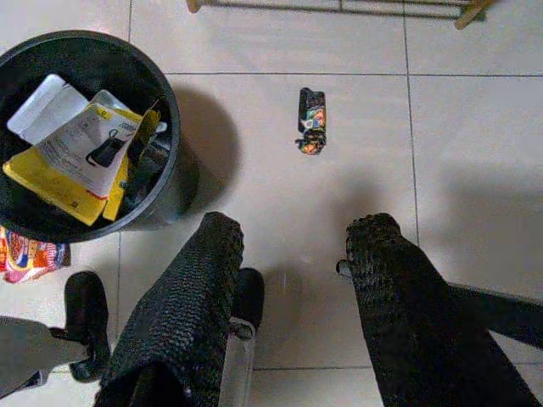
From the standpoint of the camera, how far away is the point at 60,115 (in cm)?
48.5

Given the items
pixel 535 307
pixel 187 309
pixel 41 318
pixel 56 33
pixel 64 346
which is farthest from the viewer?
pixel 41 318

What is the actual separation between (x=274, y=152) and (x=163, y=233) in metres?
0.255

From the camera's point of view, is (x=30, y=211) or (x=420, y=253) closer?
(x=420, y=253)

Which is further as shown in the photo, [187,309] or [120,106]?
[120,106]

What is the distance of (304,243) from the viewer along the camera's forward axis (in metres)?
0.632

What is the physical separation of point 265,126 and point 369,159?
206 mm

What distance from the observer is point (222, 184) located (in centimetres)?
64.2

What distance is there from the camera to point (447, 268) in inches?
24.76

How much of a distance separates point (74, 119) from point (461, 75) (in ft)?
2.248

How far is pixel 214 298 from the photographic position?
0.216ft

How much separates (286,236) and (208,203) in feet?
0.514

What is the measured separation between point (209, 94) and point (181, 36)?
0.132m

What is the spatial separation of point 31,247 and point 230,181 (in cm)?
36.4

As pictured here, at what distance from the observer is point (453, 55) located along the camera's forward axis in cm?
67.0

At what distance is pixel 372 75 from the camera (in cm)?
66.4

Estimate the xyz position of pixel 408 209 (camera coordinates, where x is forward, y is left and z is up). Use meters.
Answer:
(0.637, -0.260, -0.010)

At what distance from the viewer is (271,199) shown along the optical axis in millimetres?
639

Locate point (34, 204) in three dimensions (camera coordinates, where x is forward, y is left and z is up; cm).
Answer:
(46.2, 31.7, -0.1)

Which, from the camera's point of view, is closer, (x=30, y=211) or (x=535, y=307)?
(x=535, y=307)

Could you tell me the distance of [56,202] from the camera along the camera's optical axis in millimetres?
393

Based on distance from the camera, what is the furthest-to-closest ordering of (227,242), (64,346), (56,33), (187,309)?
1. (64,346)
2. (56,33)
3. (227,242)
4. (187,309)

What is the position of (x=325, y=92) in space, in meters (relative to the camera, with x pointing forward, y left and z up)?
(0.660, -0.109, 0.214)
